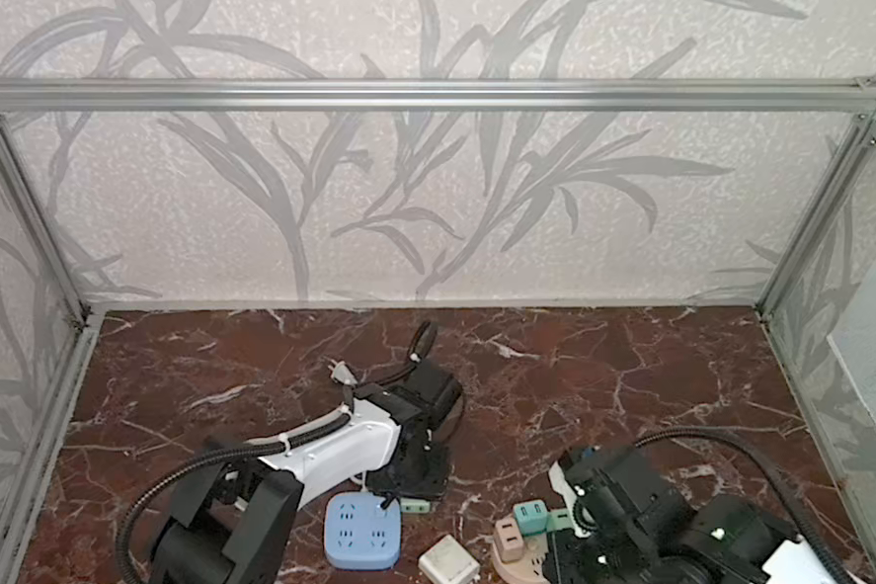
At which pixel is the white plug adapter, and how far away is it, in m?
(447, 562), 0.915 m
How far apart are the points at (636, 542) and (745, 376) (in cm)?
68.5
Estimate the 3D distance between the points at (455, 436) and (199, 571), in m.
0.40
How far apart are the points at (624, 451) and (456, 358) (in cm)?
58.2
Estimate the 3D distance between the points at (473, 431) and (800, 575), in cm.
60.0
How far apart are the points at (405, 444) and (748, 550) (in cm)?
33.6
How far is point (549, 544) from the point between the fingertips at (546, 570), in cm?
10.5
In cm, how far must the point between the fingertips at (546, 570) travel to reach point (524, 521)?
12.4
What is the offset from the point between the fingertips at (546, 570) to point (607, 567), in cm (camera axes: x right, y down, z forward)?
2.6, -4.0, -13.6
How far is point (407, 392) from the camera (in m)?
0.82
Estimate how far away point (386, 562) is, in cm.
93.6
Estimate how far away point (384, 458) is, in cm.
72.5
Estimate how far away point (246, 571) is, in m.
0.55
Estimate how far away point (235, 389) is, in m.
1.13
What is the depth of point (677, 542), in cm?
54.5
